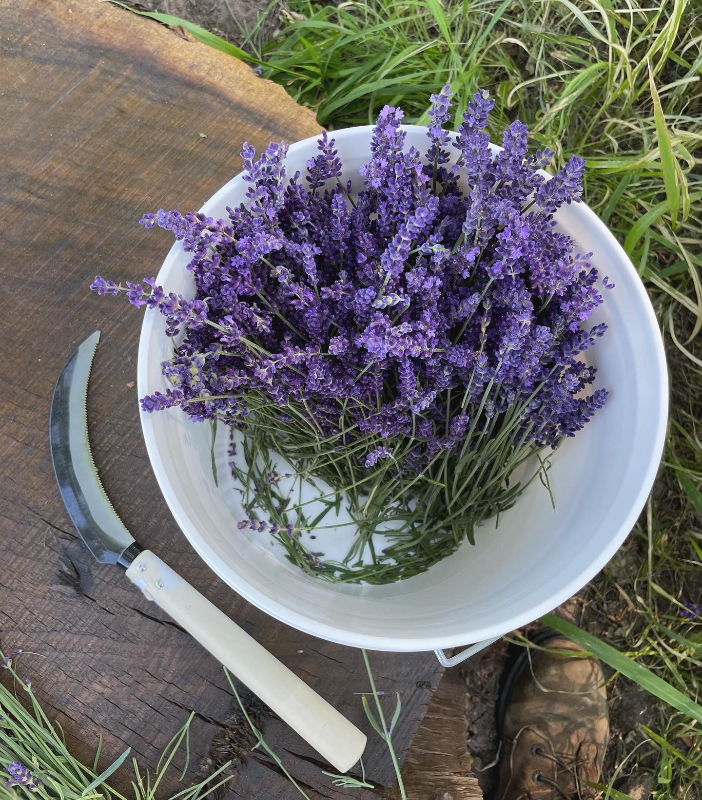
Query: Depth reading at the white sickle handle located at <250, 662>?
Result: 21.4 inches.
Query: Am I right that point <686, 674> is closer to the camera than point <371, 555>, or not?
Result: No.
Query: Depth of the serrated blade edge from the viewer?
Result: 22.8 inches.
Query: Compute the depth of point <88, 524> in camera coordinates.
Result: 22.6 inches.
